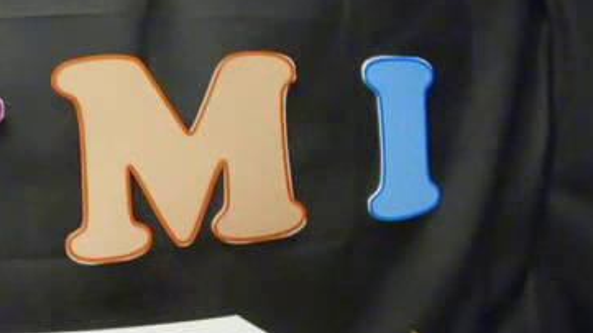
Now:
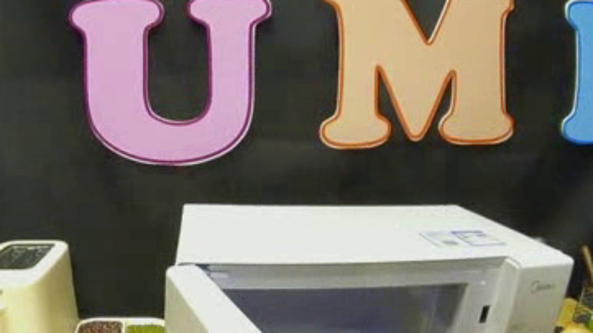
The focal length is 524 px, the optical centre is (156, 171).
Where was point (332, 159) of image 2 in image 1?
[91, 274]
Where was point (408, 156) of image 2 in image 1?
[182, 262]
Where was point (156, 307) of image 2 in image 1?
out of view
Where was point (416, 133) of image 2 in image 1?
[184, 238]
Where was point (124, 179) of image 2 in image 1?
out of view
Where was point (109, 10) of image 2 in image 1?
out of view
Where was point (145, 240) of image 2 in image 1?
out of view
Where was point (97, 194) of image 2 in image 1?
out of view
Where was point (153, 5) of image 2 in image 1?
out of view
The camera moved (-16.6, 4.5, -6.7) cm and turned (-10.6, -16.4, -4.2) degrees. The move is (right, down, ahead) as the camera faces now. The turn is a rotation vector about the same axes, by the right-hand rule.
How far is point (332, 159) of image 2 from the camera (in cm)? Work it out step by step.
Match in image 1: (91, 274)
Lens distortion: too large to triangulate
Depth: about 76.9 cm
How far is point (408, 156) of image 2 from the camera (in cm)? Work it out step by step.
Match in image 1: (182, 262)
Lens distortion: too large to triangulate
Depth: about 75.0 cm
